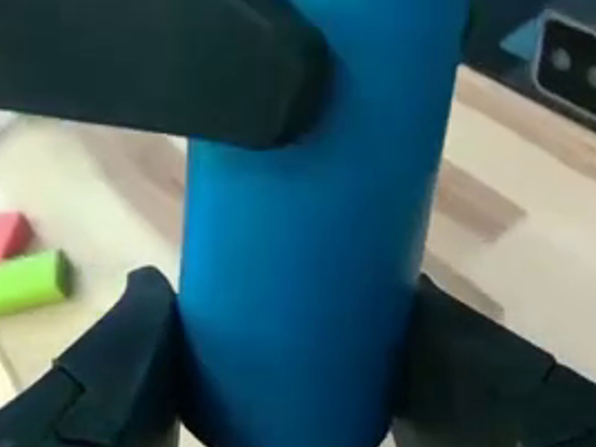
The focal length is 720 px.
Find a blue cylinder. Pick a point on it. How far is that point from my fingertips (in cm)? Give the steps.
Where the fingertips would meet: pixel (276, 310), depth: about 11.0 cm
Blue cylinder: pixel (308, 212), depth: about 7.7 cm
Forward = object depth - fingertip depth = 7.7 - 11.0 = -3.3 cm
Right of the fingertips: about 0.0 cm
Down from the fingertips: about -1.6 cm
Distance = sqrt(forward^2 + right^2 + down^2) = sqrt((-3.3)^2 + 0.0^2 + (-1.6)^2) = 3.7 cm
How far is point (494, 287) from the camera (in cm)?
29.4
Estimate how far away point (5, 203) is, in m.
0.413
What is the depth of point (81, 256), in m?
0.370
